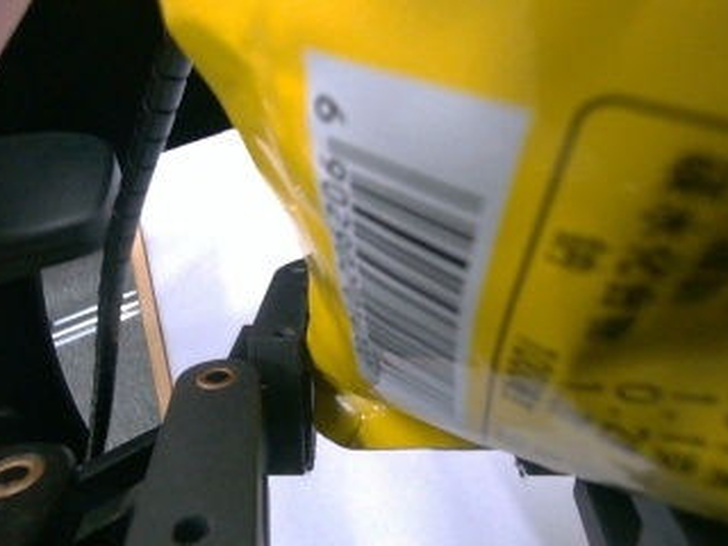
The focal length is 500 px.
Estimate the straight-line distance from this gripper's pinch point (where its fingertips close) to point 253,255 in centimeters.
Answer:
16.3

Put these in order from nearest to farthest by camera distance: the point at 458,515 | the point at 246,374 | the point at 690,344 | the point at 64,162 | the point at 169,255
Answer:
the point at 690,344
the point at 246,374
the point at 458,515
the point at 64,162
the point at 169,255

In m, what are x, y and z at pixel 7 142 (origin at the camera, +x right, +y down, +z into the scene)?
(-0.173, -0.064, 0.238)

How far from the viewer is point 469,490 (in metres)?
0.169

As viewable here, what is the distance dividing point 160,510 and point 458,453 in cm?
14.3

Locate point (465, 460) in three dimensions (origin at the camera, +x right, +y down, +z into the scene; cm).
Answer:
(3.6, 6.7, 17.6)

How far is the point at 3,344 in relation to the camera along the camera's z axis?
0.254 meters

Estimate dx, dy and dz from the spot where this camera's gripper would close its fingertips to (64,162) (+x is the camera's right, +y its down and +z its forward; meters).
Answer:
(-0.146, -0.057, 0.114)

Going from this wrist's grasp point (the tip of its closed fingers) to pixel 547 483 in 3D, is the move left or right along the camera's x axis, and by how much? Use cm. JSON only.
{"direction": "right", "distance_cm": 5.4}

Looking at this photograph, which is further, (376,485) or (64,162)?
(64,162)

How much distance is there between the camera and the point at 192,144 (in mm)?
344

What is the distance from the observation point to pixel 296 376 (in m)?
0.080

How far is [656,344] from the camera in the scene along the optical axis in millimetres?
45

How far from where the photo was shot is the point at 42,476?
5.8 cm

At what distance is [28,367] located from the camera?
0.270 meters

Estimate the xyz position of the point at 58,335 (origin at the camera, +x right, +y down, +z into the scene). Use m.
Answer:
(-0.719, 0.147, 1.152)

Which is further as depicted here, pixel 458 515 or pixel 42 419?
pixel 42 419

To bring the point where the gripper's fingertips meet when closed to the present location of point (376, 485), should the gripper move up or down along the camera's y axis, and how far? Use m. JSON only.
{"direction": "down", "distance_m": 0.069}

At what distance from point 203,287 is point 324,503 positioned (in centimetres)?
12.7

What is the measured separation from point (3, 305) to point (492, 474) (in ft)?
0.787

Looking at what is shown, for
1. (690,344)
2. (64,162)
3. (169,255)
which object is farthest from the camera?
(169,255)

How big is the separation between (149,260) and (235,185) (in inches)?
2.75

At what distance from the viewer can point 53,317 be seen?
3.908ft

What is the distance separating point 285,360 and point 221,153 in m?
0.278

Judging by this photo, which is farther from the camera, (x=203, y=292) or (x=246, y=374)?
(x=203, y=292)

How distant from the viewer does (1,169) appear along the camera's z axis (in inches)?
8.66
